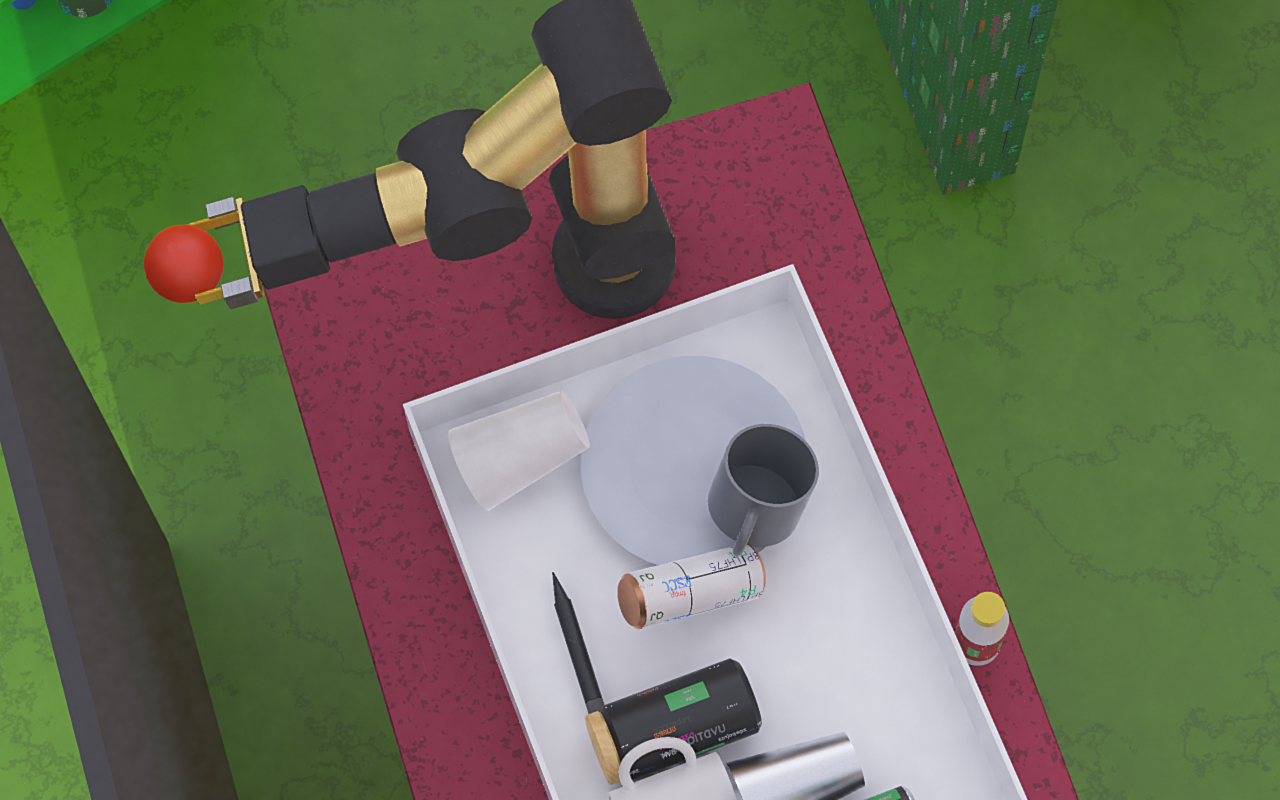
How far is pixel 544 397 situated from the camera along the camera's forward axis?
2828mm

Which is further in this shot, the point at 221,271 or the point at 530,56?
the point at 530,56

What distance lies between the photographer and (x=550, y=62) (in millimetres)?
2551

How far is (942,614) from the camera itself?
2.761 m

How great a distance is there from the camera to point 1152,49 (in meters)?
3.937

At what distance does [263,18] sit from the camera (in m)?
3.969

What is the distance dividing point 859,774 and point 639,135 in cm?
61.4

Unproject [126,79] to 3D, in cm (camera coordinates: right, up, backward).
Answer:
(-67.7, 42.3, -394.0)

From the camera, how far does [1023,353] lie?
12.424ft

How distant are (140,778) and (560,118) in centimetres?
66.7

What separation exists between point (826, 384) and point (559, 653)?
1.221ft

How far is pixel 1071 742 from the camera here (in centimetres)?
360.7

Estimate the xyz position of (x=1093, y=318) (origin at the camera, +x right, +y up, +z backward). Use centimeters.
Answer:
(57.7, 10.4, -380.2)

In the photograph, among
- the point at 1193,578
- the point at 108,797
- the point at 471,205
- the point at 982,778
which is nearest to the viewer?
the point at 108,797

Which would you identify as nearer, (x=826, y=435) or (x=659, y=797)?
(x=659, y=797)

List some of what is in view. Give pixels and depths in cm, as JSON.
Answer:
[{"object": "cup", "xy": [799, 771], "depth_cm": 271.1}, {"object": "mug", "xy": [762, 486], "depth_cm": 285.4}]

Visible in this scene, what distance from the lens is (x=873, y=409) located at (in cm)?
291.3

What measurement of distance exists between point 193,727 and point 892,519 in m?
0.875
